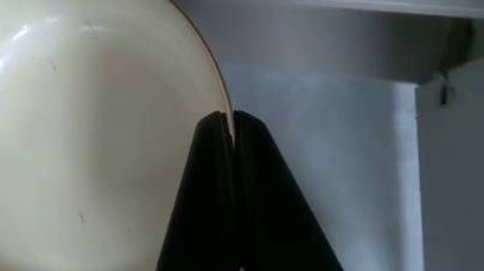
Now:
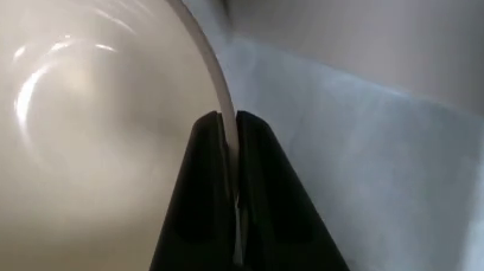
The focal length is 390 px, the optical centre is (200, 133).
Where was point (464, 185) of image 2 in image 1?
[388, 135]
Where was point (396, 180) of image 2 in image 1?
[334, 143]
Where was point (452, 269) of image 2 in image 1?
[394, 205]
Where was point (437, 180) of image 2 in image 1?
[366, 136]
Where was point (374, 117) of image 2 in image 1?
[305, 97]
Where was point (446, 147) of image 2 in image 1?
[367, 108]
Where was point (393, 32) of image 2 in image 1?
[287, 30]
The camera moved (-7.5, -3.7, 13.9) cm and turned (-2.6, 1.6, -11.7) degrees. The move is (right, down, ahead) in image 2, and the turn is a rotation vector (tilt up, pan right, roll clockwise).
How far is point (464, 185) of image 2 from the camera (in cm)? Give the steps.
Match in image 1: (388, 135)
Lens distortion: small
Corrected for the turn = (388, 135) rotated by (2.6, -1.6, 11.7) degrees = (372, 154)
Shift in x = 372 - 464 = -92 px
Pixels from centre = 372 - 200 = 172 px
Depth = (focal length * move right - pixels from centre * move ahead) / shift = (390 * (-7.5) - 172 * 13.9) / (-92) = (-2925 - 2390.8) / (-92) = -5315.8 / (-92) = 57.8 cm
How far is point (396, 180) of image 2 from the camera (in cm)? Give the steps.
Match in image 1: (334, 143)
Lens distortion: small
Corrected for the turn = (334, 143) rotated by (2.6, -1.6, 11.7) degrees = (319, 151)
Shift in x = 319 - 396 = -77 px
Pixels from centre = 319 - 200 = 119 px
Depth = (focal length * move right - pixels from centre * move ahead) / shift = (390 * (-7.5) - 119 * 13.9) / (-77) = (-2925 - 1654.1) / (-77) = -4579.1 / (-77) = 59.5 cm
